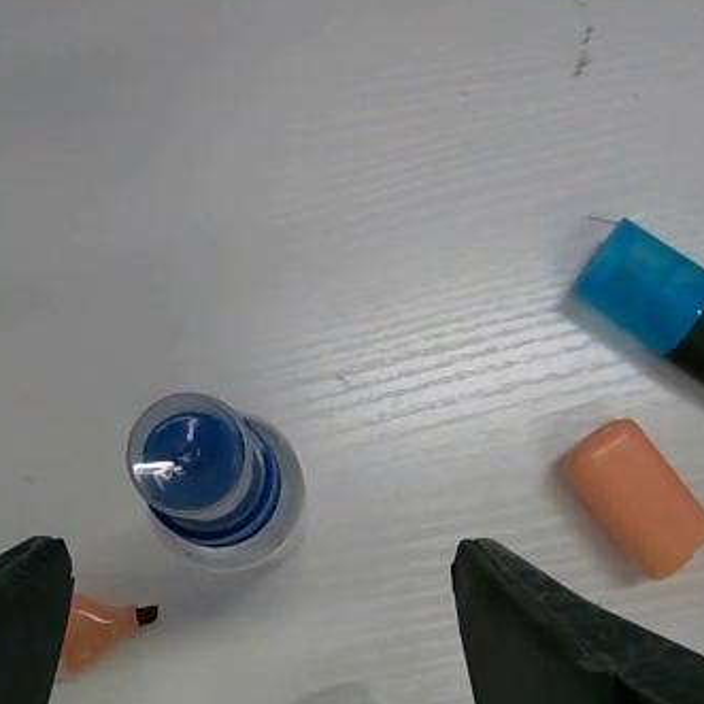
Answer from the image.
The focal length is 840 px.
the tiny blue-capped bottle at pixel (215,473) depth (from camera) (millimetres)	116
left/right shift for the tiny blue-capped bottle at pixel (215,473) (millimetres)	left 5
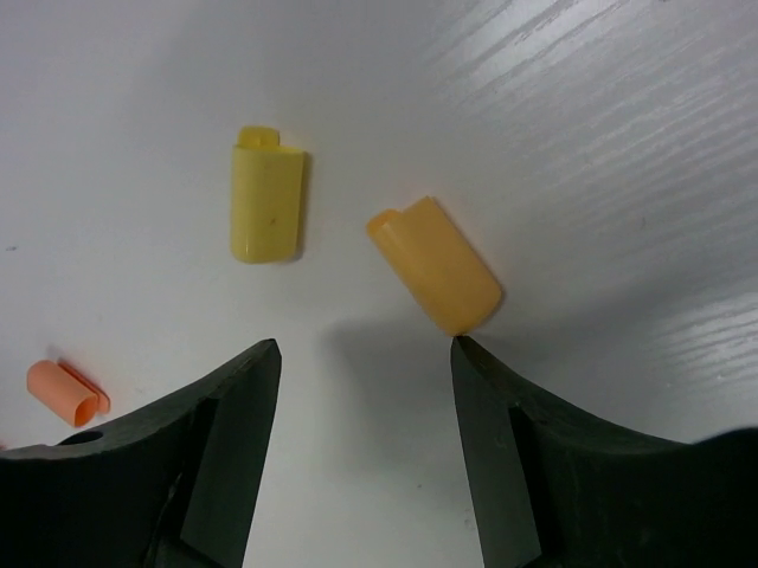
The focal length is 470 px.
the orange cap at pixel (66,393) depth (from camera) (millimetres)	252
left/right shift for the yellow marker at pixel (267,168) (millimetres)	left 32
